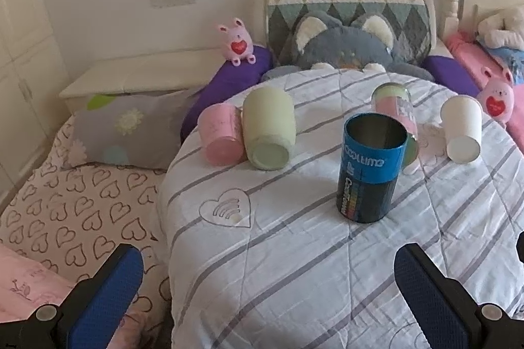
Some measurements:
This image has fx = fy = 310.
Which object has less sideways clearance from the picture's right border, the blue cup @ (362, 188) or the pink cup @ (218, 122)? Format: JSON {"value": "the blue cup"}
Would it be a mistake to say the grey plush cat is farther from the camera than the pink cup @ (218, 122)? Format: JSON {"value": "no"}
Looking from the camera, where would a wedge on the grey plush cat stop it from drifting sideways into the pink cup @ (218, 122), left or right? Format: JSON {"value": "left"}
Sorting objects by depth in ascending order, with depth measured from the camera, which comes last, the grey plush cat or the pink cup @ (218, 122)? Format: JSON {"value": "the grey plush cat"}
